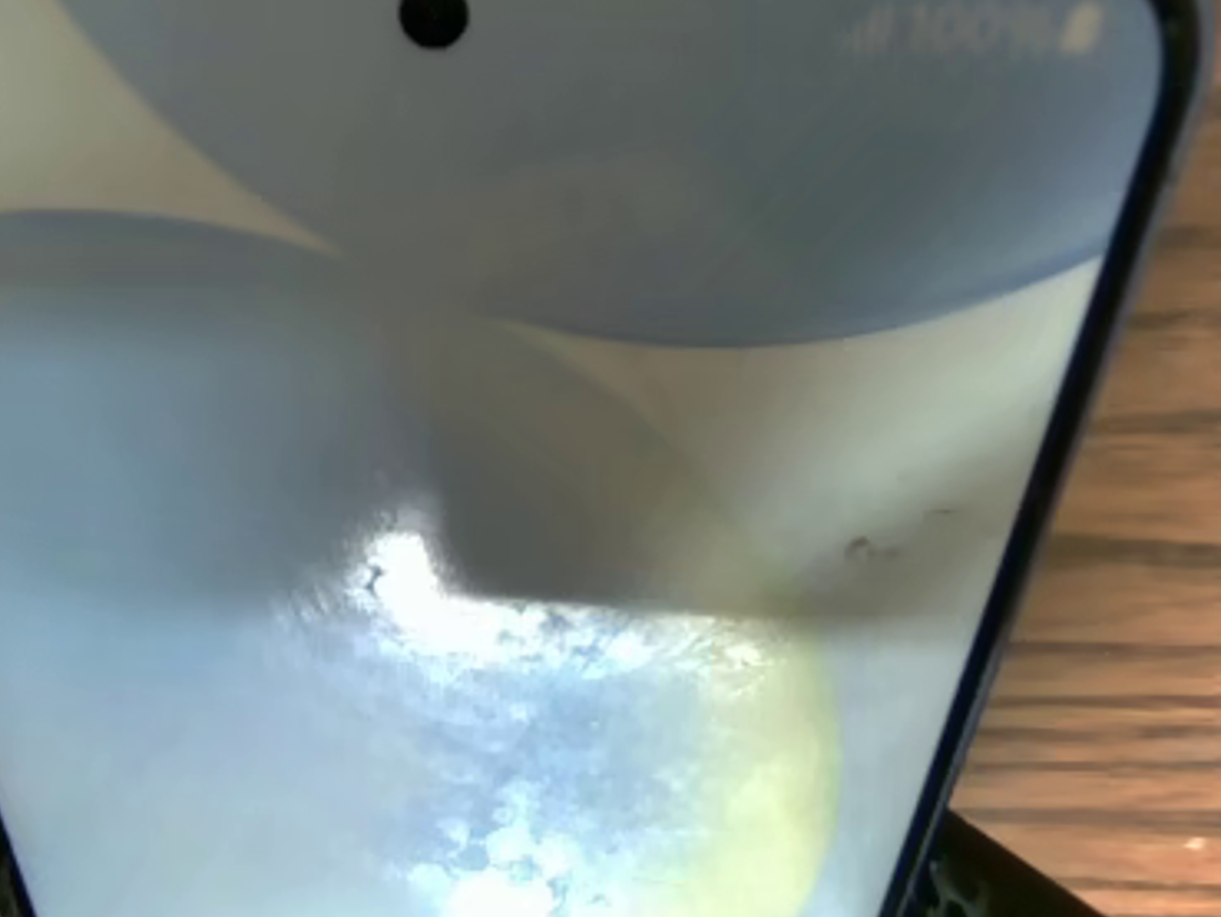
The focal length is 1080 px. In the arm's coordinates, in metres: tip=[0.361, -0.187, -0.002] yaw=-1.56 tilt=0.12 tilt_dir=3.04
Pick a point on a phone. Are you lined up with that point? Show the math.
Phone: pixel (454, 269)
Where the gripper would land: (465, 852)
Offset right in the picture ~ 0.000 m
Offset up in the picture ~ 0.056 m
Picture right, in the arm's axes = (cos(yaw), sin(yaw)) = (cos(-1.56), sin(-1.56)) = (0.011, -1.000)
Picture up, in the arm's axes = (-sin(yaw), cos(yaw)) = (1.000, 0.011)
Move = offset right * picture right + offset up * picture up = 0.000 * (0.011, -1.000) + 0.056 * (1.000, 0.011) = (0.056, 0.001) m
Goal = tip + move = (0.361, -0.187) + (0.056, 0.001) = (0.417, -0.186) m
Distance to move = sqrt(0.056**2 + 0.001**2) = 0.056 m
Lined up (within 0.02 m)? 0.056 >= 0.02, so no
